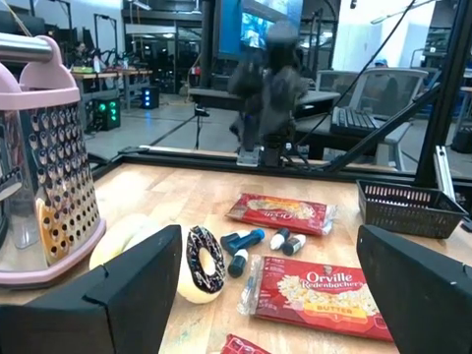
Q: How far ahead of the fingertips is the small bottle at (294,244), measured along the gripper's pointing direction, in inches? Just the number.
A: 11.3
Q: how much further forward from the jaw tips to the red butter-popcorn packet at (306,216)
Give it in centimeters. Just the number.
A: 38.0
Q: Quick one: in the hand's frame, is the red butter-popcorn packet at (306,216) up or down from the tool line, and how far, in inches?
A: down 7.2
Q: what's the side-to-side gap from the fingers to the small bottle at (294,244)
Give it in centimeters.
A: right 6.5
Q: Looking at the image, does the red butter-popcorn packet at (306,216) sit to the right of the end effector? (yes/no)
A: yes
